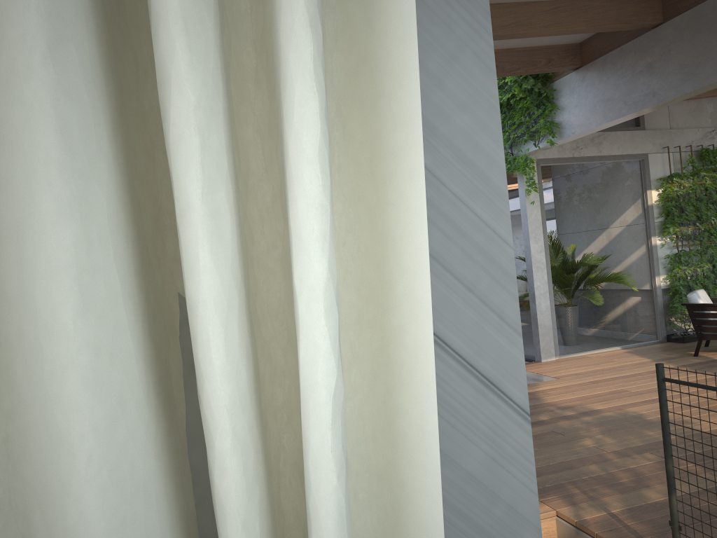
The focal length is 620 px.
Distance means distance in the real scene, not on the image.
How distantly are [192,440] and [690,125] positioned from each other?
9906mm

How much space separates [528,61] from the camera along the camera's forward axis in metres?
6.62

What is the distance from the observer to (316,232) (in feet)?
1.78

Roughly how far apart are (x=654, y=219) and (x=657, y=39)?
3556 millimetres

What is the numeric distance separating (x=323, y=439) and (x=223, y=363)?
0.36ft

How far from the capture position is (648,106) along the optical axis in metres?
5.92

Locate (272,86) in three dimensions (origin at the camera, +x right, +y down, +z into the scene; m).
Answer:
(-0.09, -0.18, 0.62)

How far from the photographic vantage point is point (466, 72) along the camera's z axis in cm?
78

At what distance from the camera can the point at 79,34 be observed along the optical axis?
501 millimetres

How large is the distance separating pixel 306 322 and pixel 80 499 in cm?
23

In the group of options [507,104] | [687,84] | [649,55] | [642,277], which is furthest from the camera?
[642,277]

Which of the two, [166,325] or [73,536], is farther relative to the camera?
[166,325]

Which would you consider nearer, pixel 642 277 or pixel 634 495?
pixel 634 495

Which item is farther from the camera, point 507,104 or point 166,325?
point 507,104

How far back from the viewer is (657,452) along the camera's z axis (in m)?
4.24

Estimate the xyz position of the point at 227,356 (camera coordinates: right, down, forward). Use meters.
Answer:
(-0.11, 0.08, 0.54)

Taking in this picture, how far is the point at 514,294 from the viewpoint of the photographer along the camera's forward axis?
2.60 ft

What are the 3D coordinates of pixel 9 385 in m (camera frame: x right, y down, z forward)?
(-0.30, 0.10, 0.53)

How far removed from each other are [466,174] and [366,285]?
0.73 ft

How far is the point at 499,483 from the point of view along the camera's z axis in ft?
2.55

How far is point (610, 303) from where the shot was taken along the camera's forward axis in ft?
27.9

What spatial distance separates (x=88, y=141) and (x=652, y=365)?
7.70 metres

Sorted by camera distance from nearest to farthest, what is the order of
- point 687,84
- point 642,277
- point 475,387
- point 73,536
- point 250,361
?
1. point 73,536
2. point 250,361
3. point 475,387
4. point 687,84
5. point 642,277
